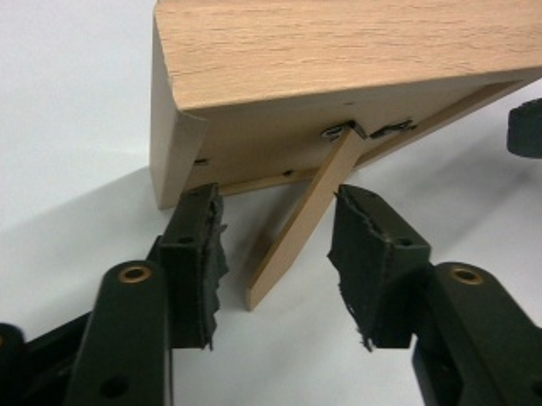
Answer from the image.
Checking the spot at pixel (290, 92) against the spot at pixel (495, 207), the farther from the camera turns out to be the spot at pixel (495, 207).
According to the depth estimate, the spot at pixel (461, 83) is 10.7 centimeters from the camera.
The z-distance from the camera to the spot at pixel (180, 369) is 14.9 centimeters.
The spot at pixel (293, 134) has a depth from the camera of 13.0 centimeters.
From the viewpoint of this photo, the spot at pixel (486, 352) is 5.5 centimeters away.
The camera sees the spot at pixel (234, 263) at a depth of 17.9 centimeters.
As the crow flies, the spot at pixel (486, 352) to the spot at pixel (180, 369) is 12.6 centimeters.
